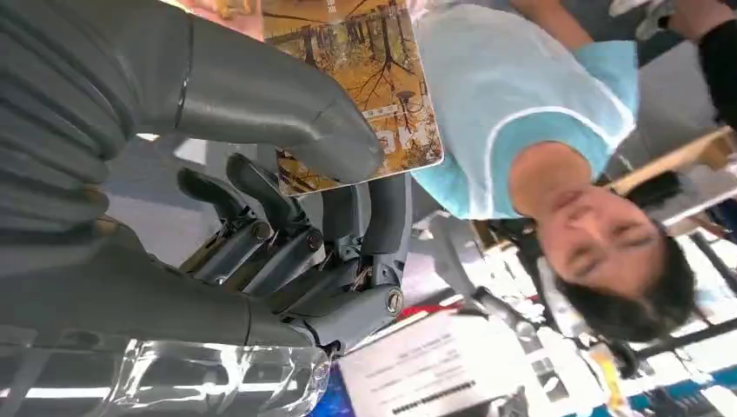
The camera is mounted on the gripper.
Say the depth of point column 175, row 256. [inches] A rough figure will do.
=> Roughly 95 in.
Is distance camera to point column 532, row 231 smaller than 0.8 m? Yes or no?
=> No.
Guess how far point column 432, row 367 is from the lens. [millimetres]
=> Roughly 6799 mm from the viewpoint.
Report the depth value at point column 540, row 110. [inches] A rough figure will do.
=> I'd estimate 25 in.
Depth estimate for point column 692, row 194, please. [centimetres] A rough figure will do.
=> Approximately 213 cm.
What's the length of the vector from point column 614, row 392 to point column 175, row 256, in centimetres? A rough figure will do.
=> 245 cm
